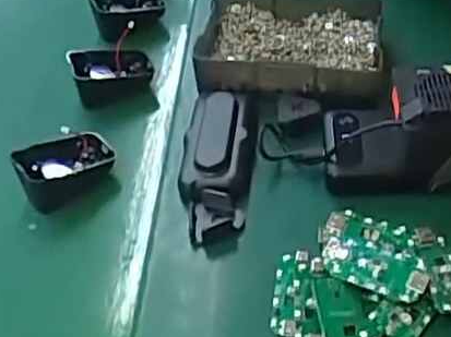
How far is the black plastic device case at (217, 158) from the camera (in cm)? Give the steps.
Edges: (222, 90), (199, 246)
Physical size ≈ 12.2 cm
Size in the image = √((222 - 199)² + (246 - 90)²) = 158 px
Focal length ≈ 670 px
Depth = focal length · physical size / size in the image = 670 · 12.2 / 158 = 51.7 cm
